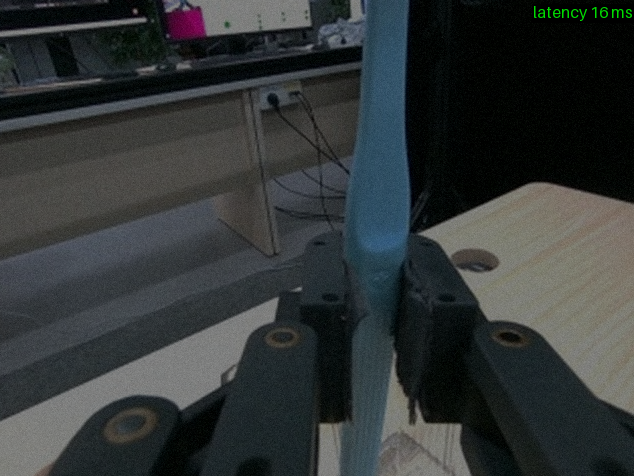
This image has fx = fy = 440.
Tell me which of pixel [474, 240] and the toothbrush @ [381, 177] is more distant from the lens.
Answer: Pixel [474, 240].
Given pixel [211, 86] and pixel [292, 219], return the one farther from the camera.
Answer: Pixel [292, 219].
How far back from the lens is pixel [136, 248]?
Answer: 87.9 in.
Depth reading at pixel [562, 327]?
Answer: 13.9 in.
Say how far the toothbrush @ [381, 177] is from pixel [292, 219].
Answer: 86.1 in.
